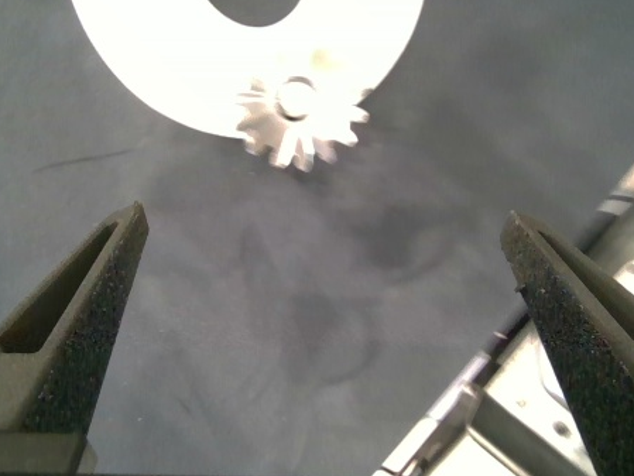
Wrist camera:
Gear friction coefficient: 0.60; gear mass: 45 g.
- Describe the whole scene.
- A gripper's two dark, speckled fingers reach in from the left and right over a dark grey surface. Near the top, a small metal gear sits at the edge of a white disc with a hole in it. Part of a metallic structure with a dark strip shows in the lower right corner.
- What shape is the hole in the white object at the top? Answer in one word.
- Round
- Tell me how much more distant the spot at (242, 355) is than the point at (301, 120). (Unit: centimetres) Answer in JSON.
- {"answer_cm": 6.4}
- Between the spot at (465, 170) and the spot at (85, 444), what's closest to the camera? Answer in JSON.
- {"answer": "spot at (85, 444)"}
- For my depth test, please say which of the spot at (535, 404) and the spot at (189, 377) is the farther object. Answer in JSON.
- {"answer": "spot at (535, 404)"}
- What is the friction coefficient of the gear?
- The gear's friction coefficient is 0.60.
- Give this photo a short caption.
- Metal gear between gripper fingers
